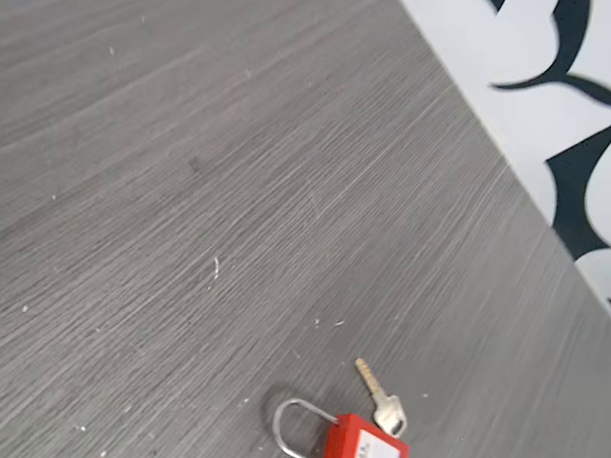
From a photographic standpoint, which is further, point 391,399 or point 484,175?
point 484,175

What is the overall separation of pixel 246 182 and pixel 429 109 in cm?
21.8

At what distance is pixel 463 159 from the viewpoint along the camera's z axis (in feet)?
1.563

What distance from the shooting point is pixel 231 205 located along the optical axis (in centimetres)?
31.2

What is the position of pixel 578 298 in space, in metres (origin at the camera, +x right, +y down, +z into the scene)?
(0.262, 0.065, 0.509)

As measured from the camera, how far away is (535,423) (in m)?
0.403

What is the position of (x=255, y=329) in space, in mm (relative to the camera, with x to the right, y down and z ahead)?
(-30, 55, 289)

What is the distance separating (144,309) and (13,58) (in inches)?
5.57

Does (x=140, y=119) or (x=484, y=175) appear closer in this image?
(x=140, y=119)

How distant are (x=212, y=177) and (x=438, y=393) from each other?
0.209m

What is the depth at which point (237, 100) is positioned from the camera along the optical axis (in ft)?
1.137

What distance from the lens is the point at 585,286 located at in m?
0.523

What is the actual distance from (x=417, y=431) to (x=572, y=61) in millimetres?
371

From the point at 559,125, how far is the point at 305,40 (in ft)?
0.956

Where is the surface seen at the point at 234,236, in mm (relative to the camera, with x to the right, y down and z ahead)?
(-43, 5, 305)

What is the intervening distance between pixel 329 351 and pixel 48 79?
0.217m

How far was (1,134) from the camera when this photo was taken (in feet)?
0.810

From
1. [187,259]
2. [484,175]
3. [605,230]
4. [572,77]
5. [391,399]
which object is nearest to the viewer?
[187,259]

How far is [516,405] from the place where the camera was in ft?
1.309

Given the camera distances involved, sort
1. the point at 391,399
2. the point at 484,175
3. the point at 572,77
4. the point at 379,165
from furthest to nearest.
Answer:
1. the point at 572,77
2. the point at 484,175
3. the point at 379,165
4. the point at 391,399

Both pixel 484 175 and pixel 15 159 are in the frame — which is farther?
pixel 484 175

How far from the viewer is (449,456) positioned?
339 mm

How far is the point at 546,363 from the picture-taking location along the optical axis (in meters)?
0.442
